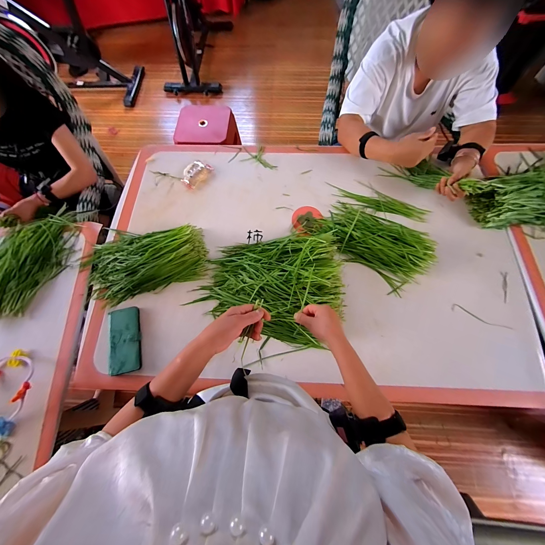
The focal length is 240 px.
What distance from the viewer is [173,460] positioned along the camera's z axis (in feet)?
0.735

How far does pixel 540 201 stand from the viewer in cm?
65.3

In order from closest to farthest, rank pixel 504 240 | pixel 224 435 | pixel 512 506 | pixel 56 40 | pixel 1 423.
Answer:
pixel 224 435, pixel 1 423, pixel 504 240, pixel 512 506, pixel 56 40

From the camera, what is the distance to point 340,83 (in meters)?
1.057

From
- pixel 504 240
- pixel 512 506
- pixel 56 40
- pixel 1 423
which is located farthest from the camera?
pixel 56 40

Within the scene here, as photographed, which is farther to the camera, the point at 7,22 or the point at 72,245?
the point at 7,22

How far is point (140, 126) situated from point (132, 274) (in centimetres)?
181.8

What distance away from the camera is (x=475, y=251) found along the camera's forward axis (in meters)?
0.674

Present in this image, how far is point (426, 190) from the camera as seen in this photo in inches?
29.00

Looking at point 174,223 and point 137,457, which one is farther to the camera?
point 174,223

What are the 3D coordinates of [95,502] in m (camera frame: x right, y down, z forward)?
(-0.144, 0.187, 0.193)

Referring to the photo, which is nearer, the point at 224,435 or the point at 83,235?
the point at 224,435

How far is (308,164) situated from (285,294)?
47.7 cm

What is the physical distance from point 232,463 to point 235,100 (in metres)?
2.344

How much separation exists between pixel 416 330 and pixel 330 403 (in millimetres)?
337

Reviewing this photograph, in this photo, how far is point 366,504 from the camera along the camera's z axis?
22.7 centimetres

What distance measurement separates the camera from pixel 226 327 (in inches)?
15.92

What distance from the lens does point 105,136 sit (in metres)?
1.754

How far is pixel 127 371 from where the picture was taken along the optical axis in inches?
22.71

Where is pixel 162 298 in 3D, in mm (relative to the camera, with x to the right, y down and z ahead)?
(-306, 71, 659)

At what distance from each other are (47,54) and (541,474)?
3.892 m

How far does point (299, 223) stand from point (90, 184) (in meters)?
0.819

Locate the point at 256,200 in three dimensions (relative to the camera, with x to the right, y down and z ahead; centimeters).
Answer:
(-5.2, -23.1, 76.2)
